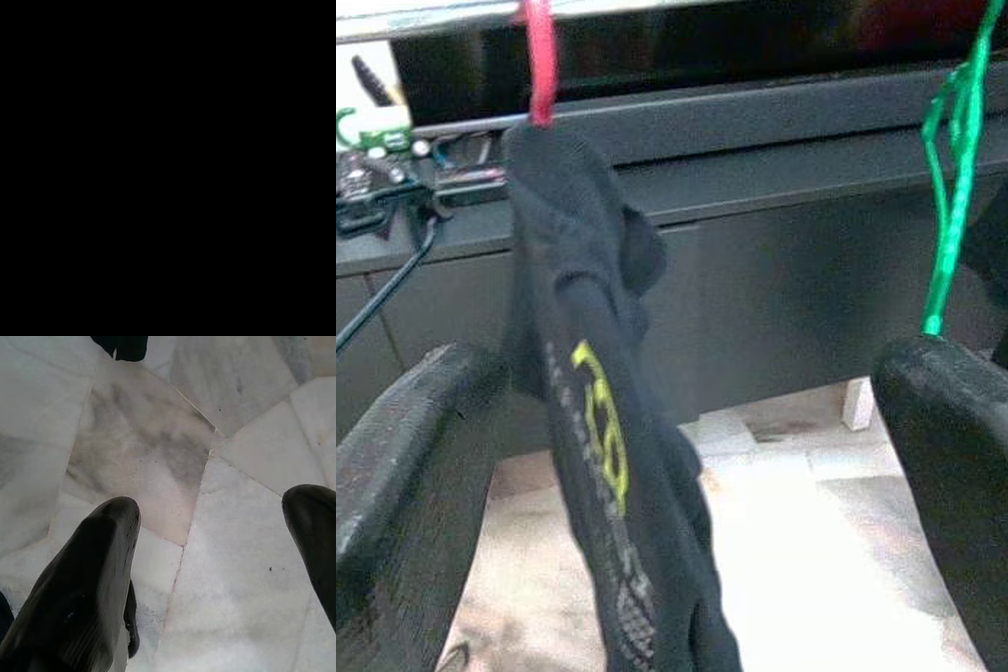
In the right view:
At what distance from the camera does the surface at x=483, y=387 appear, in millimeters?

Its depth is about 86 millimeters.

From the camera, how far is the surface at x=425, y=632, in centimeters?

Its depth is about 6.8 centimeters.

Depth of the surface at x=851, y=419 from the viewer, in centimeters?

I'd estimate 113.3 centimeters.

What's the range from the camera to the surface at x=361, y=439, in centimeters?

About 6.7 centimeters.

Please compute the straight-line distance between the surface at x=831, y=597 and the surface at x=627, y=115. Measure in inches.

About 29.4 inches, straight-line.

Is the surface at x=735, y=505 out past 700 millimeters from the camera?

yep

